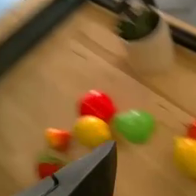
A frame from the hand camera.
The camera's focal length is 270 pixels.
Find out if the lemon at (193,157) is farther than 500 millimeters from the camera no
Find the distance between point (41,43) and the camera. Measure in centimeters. 59.6 centimeters
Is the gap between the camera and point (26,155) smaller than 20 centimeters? no
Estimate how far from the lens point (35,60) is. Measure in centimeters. 57.2 centimeters
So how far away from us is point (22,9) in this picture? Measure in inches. 27.0 inches
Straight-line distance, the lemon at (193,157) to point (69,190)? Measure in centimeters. 26.1 centimeters
